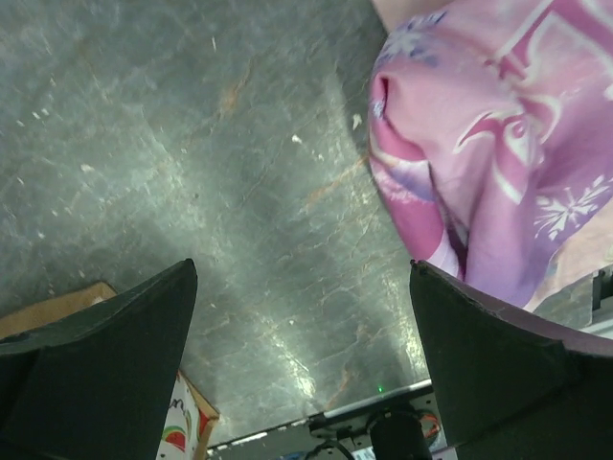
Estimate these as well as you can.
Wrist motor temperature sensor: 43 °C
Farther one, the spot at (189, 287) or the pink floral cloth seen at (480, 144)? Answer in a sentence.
Checking the spot at (189, 287) against the pink floral cloth seen at (480, 144), the farther from the camera turns out to be the pink floral cloth seen at (480, 144).
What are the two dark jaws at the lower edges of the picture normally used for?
They are normally used for grasping and holding objects.
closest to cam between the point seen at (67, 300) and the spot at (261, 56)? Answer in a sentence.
Between the point seen at (67, 300) and the spot at (261, 56), the one more in the foreground is the spot at (261, 56).
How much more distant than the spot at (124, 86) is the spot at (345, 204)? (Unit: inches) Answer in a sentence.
The range offset of the spot at (345, 204) beyond the spot at (124, 86) is 2.4 in.
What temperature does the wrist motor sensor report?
The wrist motor sensor reports a temperature of 43 °C.
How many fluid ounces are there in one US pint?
There are 16 US fluid ounces in one US pint.
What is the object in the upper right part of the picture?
A pink and purple patterned cloth
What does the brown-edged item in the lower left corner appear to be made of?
Cardboard
